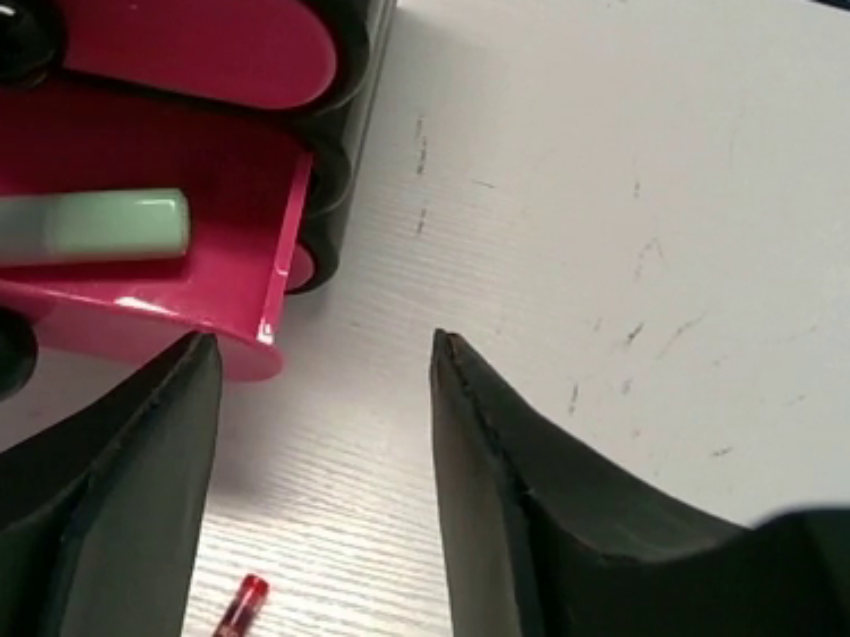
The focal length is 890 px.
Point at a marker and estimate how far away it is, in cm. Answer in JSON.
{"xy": [105, 225], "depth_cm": 28.7}
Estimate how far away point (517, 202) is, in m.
0.42
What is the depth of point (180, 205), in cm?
29.5
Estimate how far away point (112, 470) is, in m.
0.09
